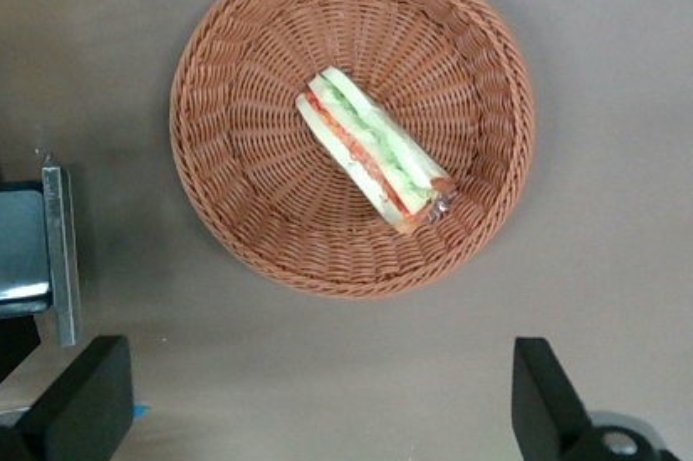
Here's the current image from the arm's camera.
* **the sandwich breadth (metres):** 0.054
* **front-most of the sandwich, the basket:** sandwich
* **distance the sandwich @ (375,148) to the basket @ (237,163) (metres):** 0.148
